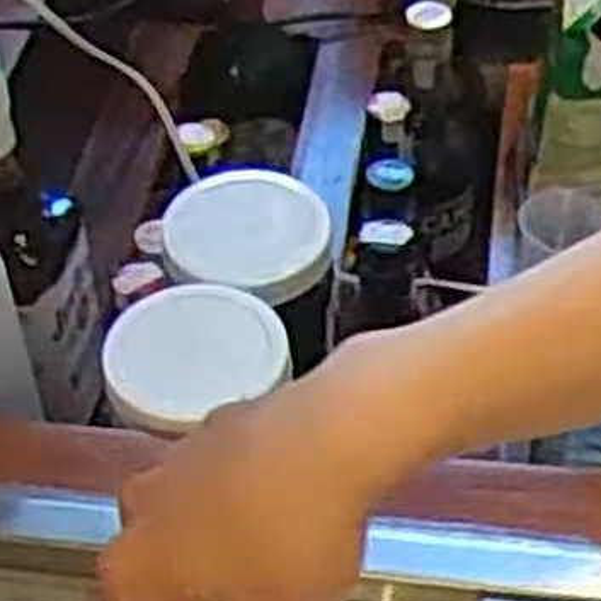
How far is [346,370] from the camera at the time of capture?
1.297 feet

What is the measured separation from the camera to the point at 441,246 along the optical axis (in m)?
1.013

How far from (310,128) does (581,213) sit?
25.4cm

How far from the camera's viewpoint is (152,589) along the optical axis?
1.345 ft

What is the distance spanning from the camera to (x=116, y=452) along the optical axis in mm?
630

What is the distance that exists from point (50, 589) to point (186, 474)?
0.187m

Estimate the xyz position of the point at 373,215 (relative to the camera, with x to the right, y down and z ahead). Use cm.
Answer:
(4.2, -4.8, 77.2)

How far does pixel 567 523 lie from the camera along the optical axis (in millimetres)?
580

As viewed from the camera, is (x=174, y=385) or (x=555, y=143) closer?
(x=174, y=385)

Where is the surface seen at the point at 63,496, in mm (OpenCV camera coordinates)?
(-105, 87, 594)

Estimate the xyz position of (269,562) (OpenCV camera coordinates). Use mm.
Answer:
(-9, 76, 390)

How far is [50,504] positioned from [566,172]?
42.7 cm

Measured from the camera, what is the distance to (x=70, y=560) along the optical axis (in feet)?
1.912

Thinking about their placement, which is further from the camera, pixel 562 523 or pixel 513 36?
pixel 513 36

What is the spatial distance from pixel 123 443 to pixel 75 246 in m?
0.174

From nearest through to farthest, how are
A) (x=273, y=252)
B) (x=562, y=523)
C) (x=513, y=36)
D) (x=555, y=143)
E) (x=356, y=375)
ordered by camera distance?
(x=356, y=375), (x=562, y=523), (x=273, y=252), (x=555, y=143), (x=513, y=36)

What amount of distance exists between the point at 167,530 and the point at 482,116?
2.381ft

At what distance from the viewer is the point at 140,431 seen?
0.630 m

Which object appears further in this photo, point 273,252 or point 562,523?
point 273,252

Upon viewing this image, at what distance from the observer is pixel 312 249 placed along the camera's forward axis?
2.292ft

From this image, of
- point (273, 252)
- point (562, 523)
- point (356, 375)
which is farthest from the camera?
point (273, 252)

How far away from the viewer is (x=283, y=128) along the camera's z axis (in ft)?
3.479

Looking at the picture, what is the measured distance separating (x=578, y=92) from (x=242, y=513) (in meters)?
0.510
